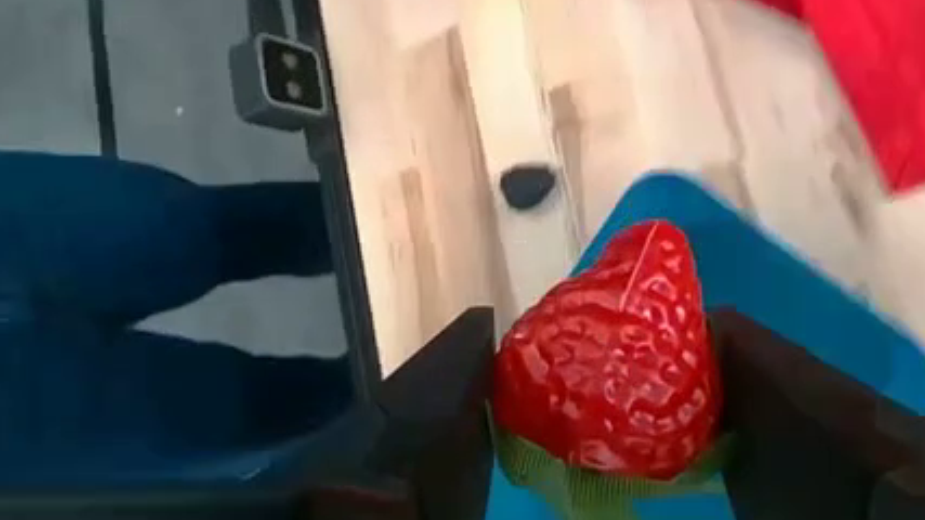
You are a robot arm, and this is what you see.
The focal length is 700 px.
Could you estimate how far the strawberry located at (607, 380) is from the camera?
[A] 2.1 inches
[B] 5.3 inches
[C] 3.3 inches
[C]

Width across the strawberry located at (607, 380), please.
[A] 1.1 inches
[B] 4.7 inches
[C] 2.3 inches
[A]

